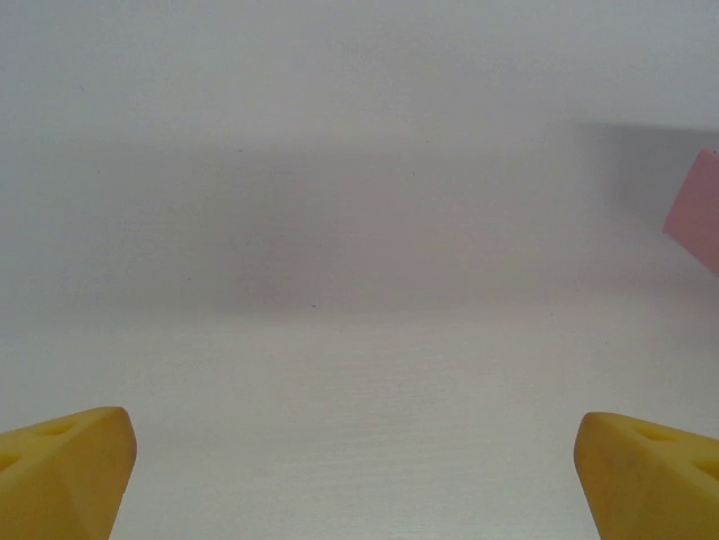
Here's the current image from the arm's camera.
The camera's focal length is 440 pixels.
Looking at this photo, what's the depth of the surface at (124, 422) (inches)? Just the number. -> 3.6
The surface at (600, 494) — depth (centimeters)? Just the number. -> 8.7
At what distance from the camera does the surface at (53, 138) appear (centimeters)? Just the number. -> 23.2
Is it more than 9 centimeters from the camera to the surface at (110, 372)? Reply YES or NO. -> YES.
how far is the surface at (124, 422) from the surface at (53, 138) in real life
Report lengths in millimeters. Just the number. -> 207
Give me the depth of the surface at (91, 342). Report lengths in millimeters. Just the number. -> 213
